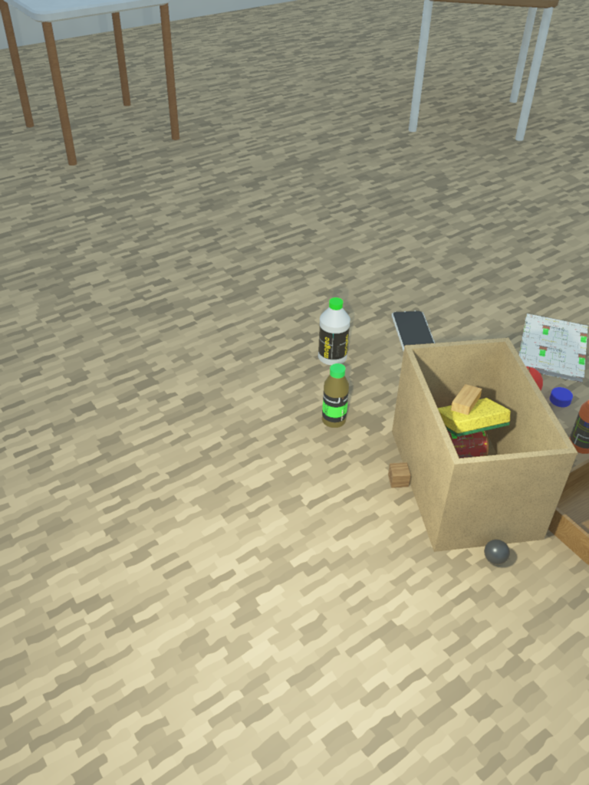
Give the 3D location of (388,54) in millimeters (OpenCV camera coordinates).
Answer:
(425, -1531, 3349)

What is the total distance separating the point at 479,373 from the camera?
1418mm

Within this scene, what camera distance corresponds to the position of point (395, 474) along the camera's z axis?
1369 millimetres

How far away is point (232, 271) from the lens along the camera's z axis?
1946mm

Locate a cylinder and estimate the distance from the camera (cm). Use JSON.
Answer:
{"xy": [561, 397], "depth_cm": 156.1}

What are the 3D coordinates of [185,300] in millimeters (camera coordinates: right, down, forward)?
(-270, -228, 1840)

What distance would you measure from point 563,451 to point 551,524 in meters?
0.21

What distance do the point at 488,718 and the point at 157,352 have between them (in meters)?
1.02

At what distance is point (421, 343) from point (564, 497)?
50.5 cm

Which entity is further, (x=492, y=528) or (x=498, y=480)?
(x=492, y=528)

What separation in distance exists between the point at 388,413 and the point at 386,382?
99 mm

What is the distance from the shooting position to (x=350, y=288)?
1.90m

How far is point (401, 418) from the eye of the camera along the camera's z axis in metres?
1.42

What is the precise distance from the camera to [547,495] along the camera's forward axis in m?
1.22

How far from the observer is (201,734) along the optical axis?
103.7cm

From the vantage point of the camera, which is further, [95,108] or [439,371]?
[95,108]

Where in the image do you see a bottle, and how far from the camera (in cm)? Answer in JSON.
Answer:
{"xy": [333, 333], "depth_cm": 160.3}

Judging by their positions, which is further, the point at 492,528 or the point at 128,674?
the point at 492,528

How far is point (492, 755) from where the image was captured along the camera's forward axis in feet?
3.36
